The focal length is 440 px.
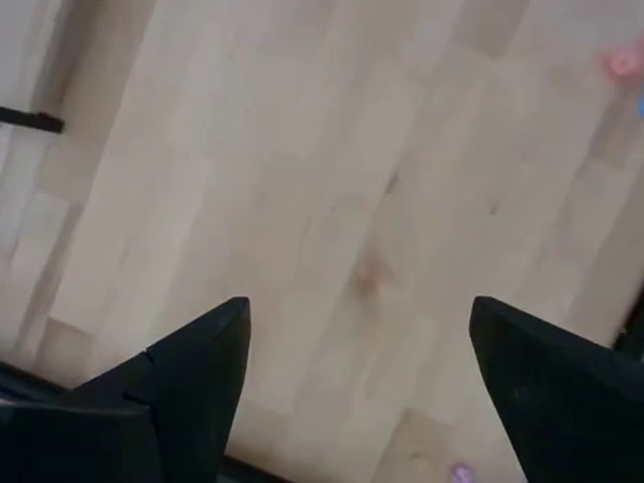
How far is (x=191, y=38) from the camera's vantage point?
0.363 m

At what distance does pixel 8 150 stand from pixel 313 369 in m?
0.332

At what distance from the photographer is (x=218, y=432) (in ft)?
0.276

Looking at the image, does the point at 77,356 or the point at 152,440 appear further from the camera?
the point at 77,356

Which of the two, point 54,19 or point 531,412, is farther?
point 54,19

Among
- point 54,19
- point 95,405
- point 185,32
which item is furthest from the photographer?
point 185,32

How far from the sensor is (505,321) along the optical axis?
0.288ft

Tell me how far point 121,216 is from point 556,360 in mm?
380

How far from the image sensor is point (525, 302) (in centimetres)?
38.0

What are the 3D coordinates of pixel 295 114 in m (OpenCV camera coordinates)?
(-0.022, -0.107, 0.368)

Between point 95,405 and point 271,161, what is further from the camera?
point 271,161

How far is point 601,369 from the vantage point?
0.218 feet

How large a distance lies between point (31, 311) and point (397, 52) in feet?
1.308

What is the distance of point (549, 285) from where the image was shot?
1.239 feet

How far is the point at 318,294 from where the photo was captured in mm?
384

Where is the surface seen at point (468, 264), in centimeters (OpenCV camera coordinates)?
(12.7, 2.0, 37.7)

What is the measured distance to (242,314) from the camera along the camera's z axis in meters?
0.097

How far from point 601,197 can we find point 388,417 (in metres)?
0.267

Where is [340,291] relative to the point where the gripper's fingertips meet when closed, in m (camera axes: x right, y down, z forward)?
(0.006, 0.024, 0.274)

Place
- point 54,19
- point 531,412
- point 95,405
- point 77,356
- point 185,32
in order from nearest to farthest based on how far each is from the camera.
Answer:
point 95,405 < point 531,412 < point 54,19 < point 185,32 < point 77,356

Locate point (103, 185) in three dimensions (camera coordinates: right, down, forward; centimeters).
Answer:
(-19.2, -4.9, 37.9)

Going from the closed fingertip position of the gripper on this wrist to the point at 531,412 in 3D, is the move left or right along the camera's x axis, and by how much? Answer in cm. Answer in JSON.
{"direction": "right", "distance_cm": 3.0}

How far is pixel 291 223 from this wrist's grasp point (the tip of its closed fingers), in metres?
0.273

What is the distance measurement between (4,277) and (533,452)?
17.85 inches

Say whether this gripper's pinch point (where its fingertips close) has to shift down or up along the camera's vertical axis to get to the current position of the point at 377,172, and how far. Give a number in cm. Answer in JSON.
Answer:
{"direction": "up", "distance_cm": 7.9}

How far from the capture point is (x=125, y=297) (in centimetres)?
39.0

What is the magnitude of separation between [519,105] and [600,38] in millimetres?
82
